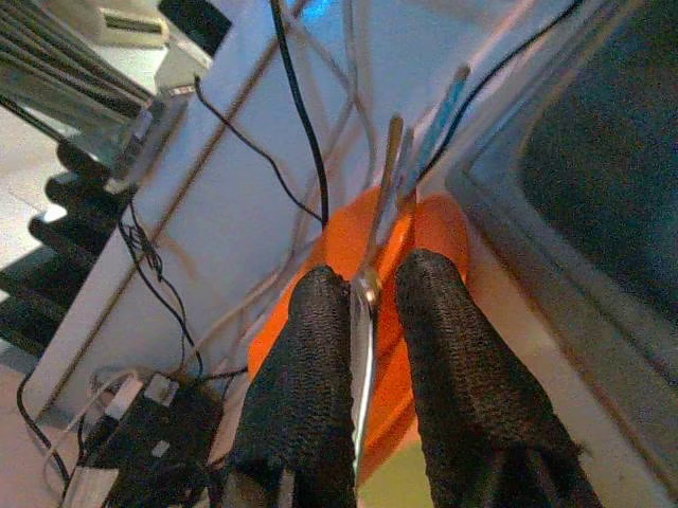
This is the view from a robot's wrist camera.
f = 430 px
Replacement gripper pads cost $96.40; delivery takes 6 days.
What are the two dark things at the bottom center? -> They are the gripper's two fingers.
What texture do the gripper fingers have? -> They have a rough, finely ridged texture.
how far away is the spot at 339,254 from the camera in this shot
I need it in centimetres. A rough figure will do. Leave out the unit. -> 38
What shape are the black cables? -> They are long, thin and curved.
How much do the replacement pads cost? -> The replacement gripper pads cost $96.40.
